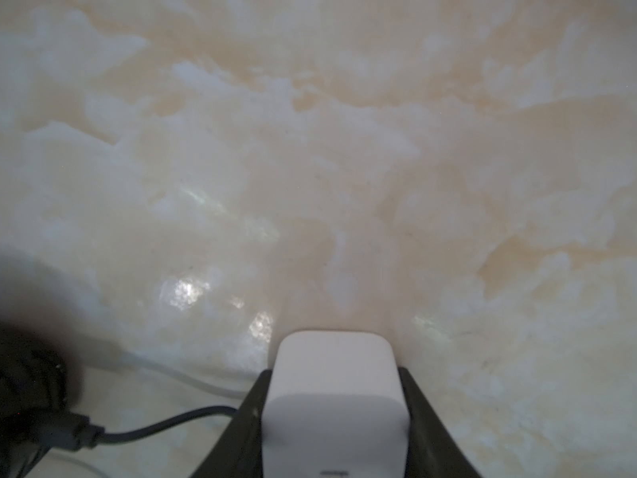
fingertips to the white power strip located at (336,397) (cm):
2.8
